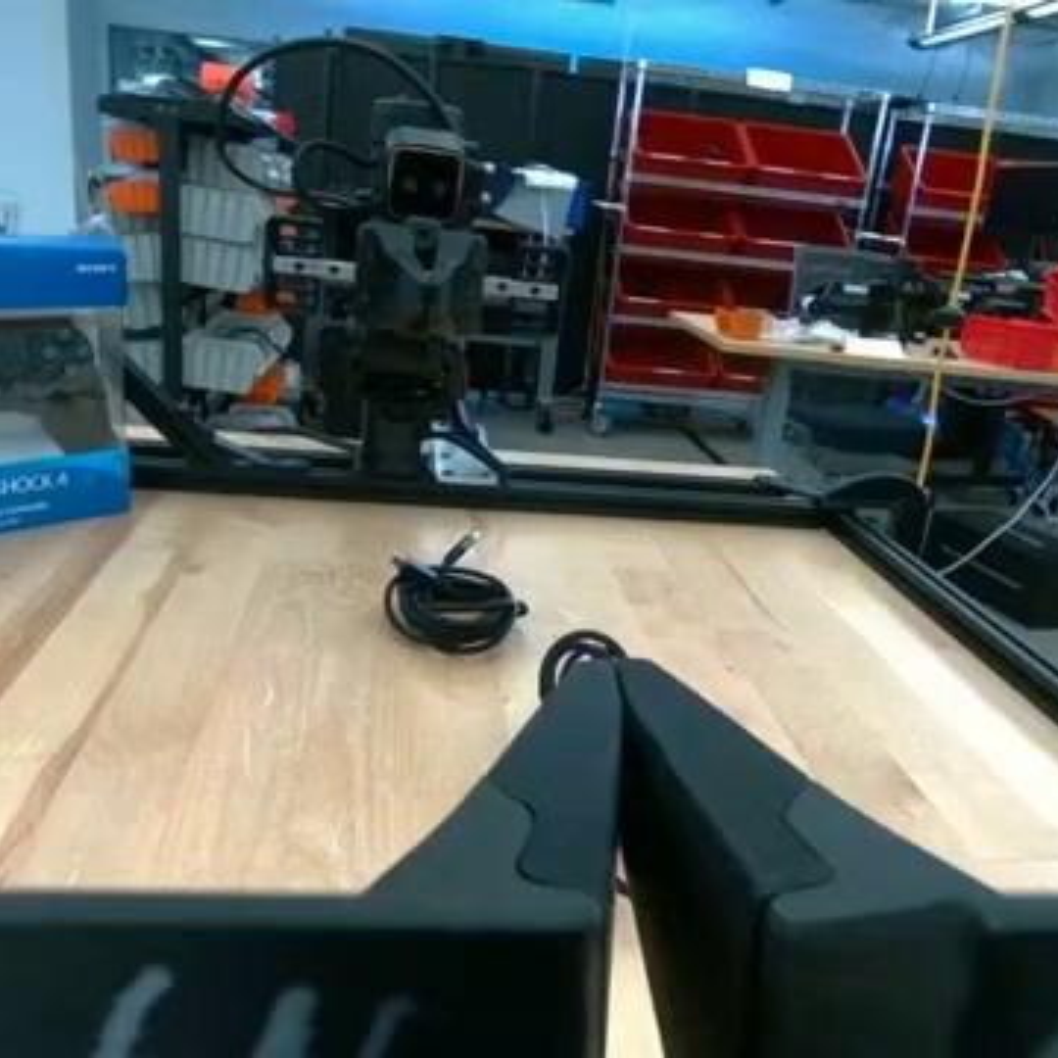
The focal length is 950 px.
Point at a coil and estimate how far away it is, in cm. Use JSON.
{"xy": [451, 606], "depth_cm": 53.0}
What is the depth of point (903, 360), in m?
2.46
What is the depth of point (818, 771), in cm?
43.6
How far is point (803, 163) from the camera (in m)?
3.97
